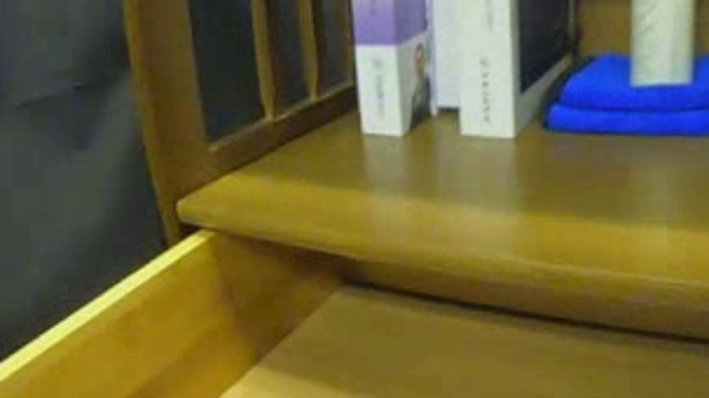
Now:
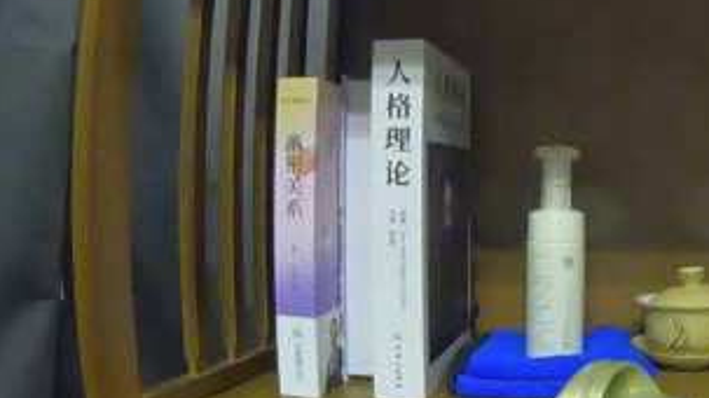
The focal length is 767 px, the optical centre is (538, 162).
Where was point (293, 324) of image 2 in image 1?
[373, 54]
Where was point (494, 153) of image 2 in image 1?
out of view
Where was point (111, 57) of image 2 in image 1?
out of view
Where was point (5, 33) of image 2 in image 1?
out of view
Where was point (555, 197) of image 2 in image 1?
out of view
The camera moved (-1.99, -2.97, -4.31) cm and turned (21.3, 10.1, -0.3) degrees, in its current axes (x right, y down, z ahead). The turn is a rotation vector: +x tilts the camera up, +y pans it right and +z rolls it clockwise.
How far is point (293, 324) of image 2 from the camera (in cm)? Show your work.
Match in image 1: (373, 54)
Lens distortion: too large to triangulate
Depth by eye ~ 46.3 cm
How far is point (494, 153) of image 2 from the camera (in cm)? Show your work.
Match in image 1: out of view, so can't triangulate
Depth by eye ~ 66.3 cm
